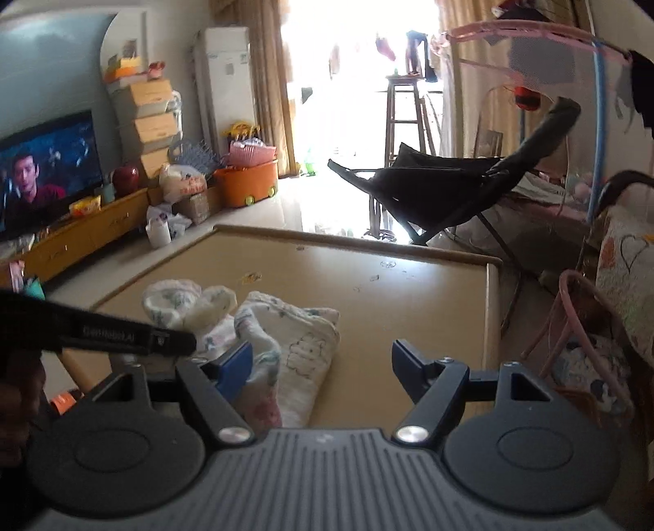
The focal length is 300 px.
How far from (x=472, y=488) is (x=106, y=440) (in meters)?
0.07

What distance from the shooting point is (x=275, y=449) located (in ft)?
0.17

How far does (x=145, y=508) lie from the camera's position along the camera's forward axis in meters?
0.03

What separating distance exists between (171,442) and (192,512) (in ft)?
0.05

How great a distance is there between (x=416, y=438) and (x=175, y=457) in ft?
0.16

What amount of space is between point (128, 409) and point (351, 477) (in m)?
0.05

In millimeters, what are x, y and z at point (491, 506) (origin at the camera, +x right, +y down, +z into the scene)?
(29, 40, 35)

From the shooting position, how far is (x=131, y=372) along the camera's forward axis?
0.229ft

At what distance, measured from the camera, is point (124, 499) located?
0.110 ft

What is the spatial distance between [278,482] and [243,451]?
0.033ft

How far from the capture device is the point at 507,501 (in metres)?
0.03

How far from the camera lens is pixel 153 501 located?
1.38 inches

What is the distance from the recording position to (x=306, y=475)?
0.05 metres

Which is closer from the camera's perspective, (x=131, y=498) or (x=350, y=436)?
(x=131, y=498)

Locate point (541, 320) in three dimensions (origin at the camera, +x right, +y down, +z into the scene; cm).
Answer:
(81.1, 16.9, 91.6)

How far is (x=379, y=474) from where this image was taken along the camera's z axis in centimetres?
4.6

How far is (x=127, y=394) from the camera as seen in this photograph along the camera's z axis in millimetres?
69

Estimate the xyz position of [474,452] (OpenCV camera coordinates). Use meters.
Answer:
(0.029, 0.034, 0.046)

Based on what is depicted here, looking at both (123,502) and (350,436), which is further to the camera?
(350,436)

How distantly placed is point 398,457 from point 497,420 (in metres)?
0.02
